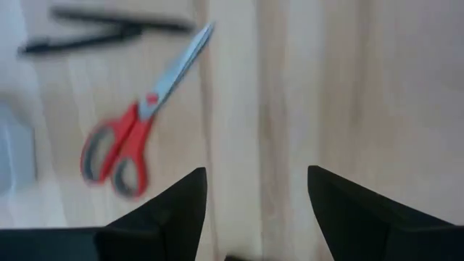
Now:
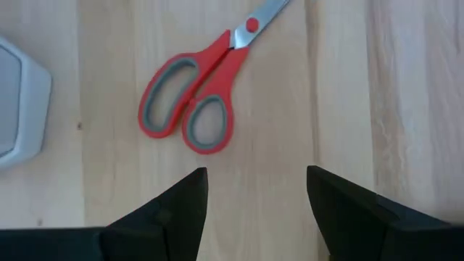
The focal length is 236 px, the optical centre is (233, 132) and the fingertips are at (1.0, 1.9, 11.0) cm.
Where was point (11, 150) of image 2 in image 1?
[9, 186]
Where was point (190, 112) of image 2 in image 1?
[115, 168]
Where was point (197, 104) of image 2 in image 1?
[119, 162]
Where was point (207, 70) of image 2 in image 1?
[121, 138]
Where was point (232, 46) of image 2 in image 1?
[138, 117]
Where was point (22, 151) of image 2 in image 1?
[17, 187]
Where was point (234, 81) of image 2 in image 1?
[146, 145]
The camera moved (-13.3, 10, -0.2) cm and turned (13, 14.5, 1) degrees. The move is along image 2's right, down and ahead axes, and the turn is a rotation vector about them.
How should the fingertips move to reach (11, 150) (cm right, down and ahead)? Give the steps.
Match in image 1: (9, 186)
Lens distortion: small
With the camera's turn undone = (9, 186) rotated by (-13, -14.5, -1) degrees = (-183, 289)
Disparity in x = -183 - 11 = -194 px
Pixels from centre = -183 - 233 = -416 px
Depth = (focal length · move right - pixels from centre · move ahead) / disparity = (236 · (-13.3) - (-416) · (-0.2)) / (-194) = (-3138.8 - 83.2) / (-194) = -3222 / (-194) = 16.6 cm
Right of the camera ≈ -15.9 cm
Down from the camera ≈ 1.3 cm
From the fingertips = (right, down, depth) - fingertips = (-15.9, 1.3, 16.6) - (1.0, 1.9, 11.0) = (-16.9, -0.6, 5.6) cm
If I closed now, would that point be between the fingertips? no
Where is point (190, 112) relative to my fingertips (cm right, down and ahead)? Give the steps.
Match in image 1: (115, 168)
Lens distortion: small
With the camera's turn undone = (115, 168) rotated by (-13, -14.5, -1) degrees = (15, 243)
Disparity in x = 15 - 190 = -175 px
Pixels from centre = 15 - 233 = -218 px
Depth = (focal length · move right - pixels from centre · move ahead) / disparity = (236 · (-13.3) - (-218) · (-0.2)) / (-175) = (-3138.8 - 43.6) / (-175) = -3182.4 / (-175) = 18.2 cm
Right of the camera = (x - centre x) · depth / focal length = (190 - 233) · 18.2 / 236 = -3.3 cm
Down from the camera = (y - centre y) · depth / focal length = (112 - 132) · 18.2 / 236 = -1.5 cm
From the fingertips = (right, down, depth) - fingertips = (-3.3, -1.5, 18.2) - (1.0, 1.9, 11.0) = (-4.3, -3.4, 7.2) cm
If I closed now, would that point be between the fingertips? no
